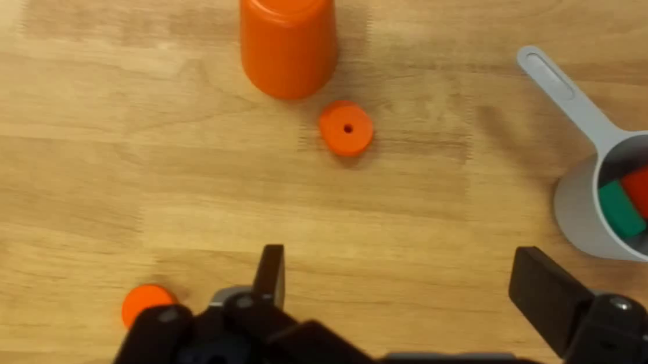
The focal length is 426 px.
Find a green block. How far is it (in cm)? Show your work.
Pixel: (620, 210)
Edge pixels: (603, 185), (635, 236)
Apparent span = sqrt((635 - 603)^2 + (236 - 185)^2) = 60 px
True span: about 4.1 cm
Distance from the camera = focal length * true span / apparent span = 426 * 4.1 / 60 = 29.1 cm
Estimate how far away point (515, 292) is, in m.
0.158
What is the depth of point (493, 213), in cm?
32.4
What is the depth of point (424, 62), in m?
0.341
